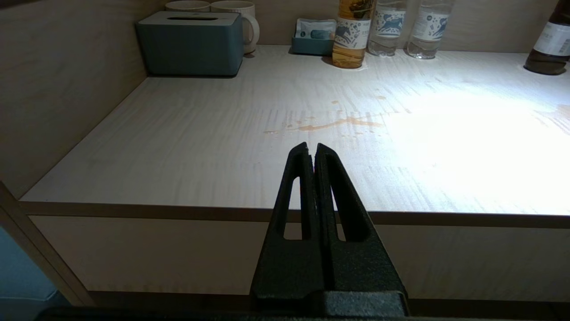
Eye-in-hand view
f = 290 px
How far does point (502, 224) lie from the point of view of this shot?
Answer: 0.273 m
Point (505, 235) to point (14, 175), how far?
Answer: 0.470 m
dist point (96, 251) to point (249, 180)?
Answer: 0.187 m
What's the length of the vector from point (502, 224) to point (527, 196)?
Answer: 0.044 m
